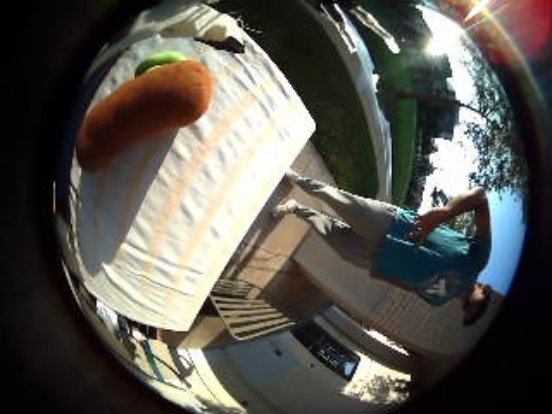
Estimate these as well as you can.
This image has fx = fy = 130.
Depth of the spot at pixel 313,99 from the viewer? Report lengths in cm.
Its depth is about 116.3cm.
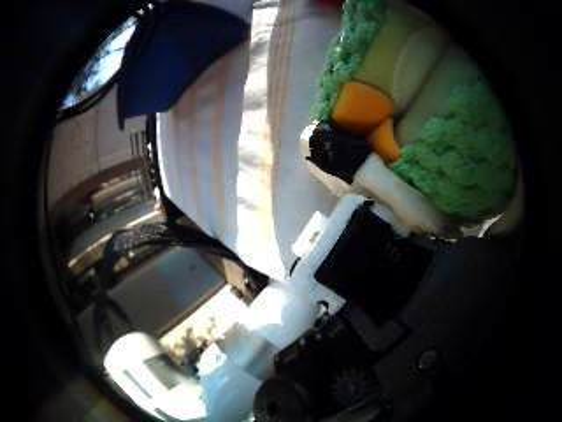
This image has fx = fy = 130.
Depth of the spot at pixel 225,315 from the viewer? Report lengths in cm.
Its depth is about 223.9cm.
